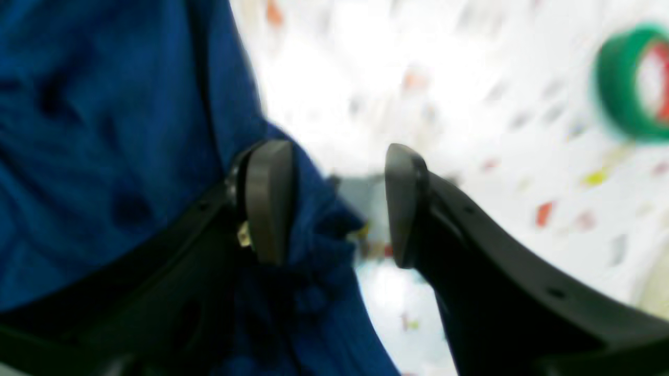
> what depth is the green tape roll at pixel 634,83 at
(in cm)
11.2 cm
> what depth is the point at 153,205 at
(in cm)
10.4 cm
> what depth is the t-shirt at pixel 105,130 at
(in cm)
10.0 cm
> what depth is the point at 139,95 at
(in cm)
10.0 cm
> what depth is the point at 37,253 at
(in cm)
10.4 cm
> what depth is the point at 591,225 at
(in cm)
12.7 cm
